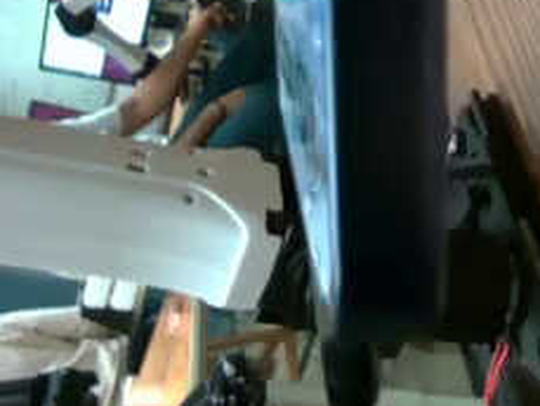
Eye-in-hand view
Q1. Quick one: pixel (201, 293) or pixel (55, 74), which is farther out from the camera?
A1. pixel (55, 74)

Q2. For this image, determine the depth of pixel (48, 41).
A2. 399.3 centimetres

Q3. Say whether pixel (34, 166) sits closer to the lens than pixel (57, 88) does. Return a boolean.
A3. true

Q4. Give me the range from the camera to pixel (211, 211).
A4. 34.7 centimetres

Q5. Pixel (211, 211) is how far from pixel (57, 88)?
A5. 388.6 centimetres

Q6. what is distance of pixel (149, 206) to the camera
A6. 34.4 centimetres

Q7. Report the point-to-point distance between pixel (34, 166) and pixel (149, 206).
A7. 4.9 centimetres

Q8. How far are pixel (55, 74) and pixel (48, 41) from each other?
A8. 16.8 centimetres

